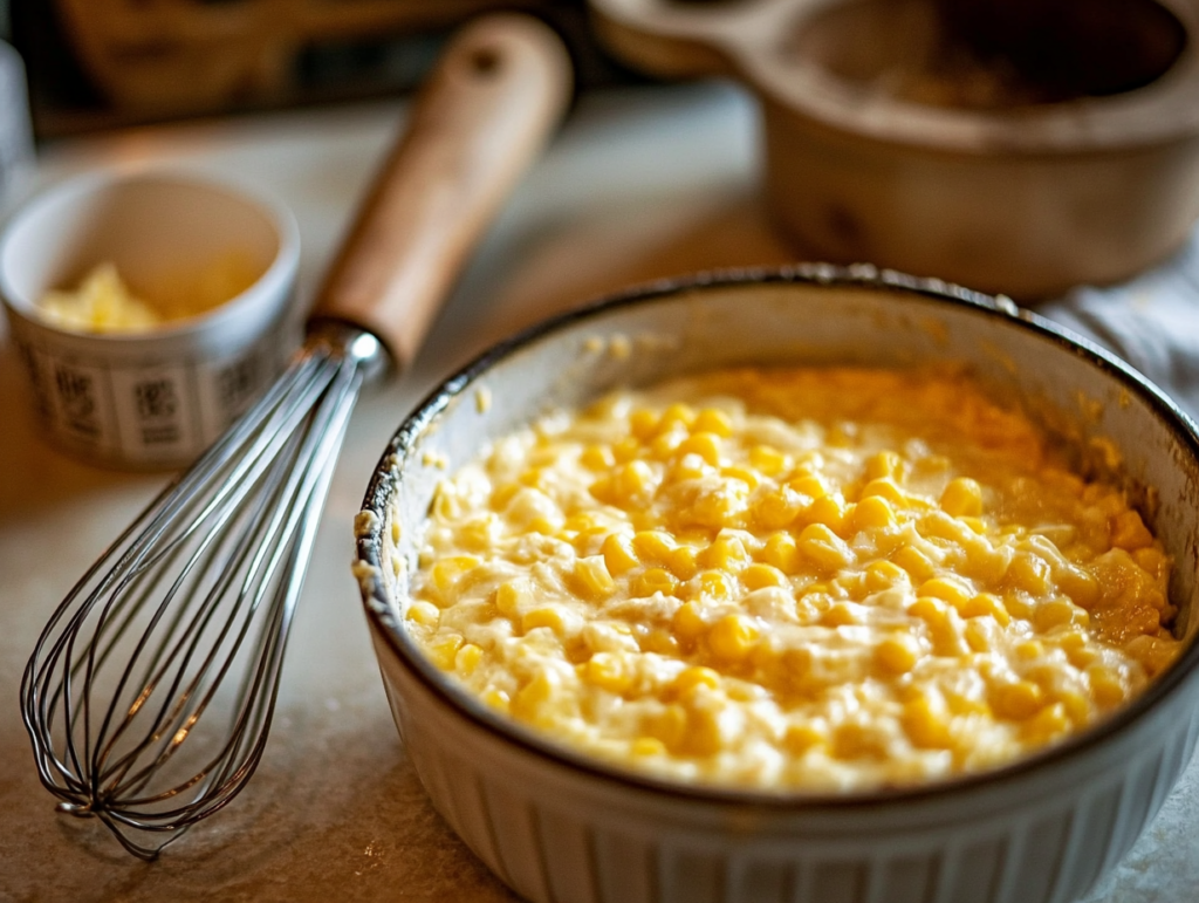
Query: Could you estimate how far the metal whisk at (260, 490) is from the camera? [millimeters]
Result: 460 millimeters.
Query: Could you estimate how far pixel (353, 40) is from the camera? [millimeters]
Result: 662 millimeters.
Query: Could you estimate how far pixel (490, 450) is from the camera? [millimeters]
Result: 450 millimeters.
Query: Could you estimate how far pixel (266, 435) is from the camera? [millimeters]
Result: 461 millimeters.
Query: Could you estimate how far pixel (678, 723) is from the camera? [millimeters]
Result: 372 millimeters.
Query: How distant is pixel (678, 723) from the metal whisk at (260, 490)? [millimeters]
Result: 135 millimeters.
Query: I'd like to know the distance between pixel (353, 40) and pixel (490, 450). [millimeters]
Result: 258 millimeters.
